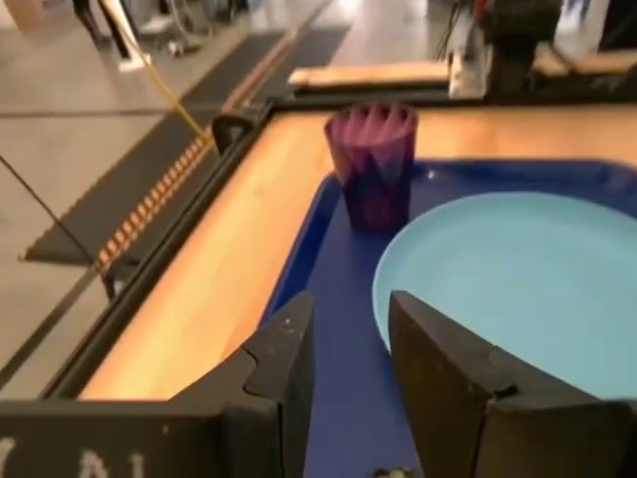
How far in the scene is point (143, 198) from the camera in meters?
2.146

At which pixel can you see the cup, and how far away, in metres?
[372,167], 0.397 metres

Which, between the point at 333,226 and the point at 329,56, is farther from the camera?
the point at 329,56

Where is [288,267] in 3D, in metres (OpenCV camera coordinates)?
(-0.029, 0.027, 0.412)

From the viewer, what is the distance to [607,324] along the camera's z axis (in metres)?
0.330

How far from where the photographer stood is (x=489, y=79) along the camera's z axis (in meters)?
0.617

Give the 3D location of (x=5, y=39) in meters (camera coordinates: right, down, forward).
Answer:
(-3.773, -2.411, 5.105)

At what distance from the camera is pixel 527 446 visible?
0.048 meters

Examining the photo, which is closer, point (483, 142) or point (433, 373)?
point (433, 373)

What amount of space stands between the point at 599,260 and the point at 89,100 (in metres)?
3.784

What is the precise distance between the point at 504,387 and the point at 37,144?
350.1 centimetres

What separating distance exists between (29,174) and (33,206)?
399 mm

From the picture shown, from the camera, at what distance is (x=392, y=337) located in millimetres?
100

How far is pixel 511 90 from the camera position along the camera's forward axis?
2.000ft

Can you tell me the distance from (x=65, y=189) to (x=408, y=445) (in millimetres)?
2574

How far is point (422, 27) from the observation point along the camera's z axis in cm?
323.4

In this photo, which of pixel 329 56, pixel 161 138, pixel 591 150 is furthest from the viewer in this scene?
pixel 329 56

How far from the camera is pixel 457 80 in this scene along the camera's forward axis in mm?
661
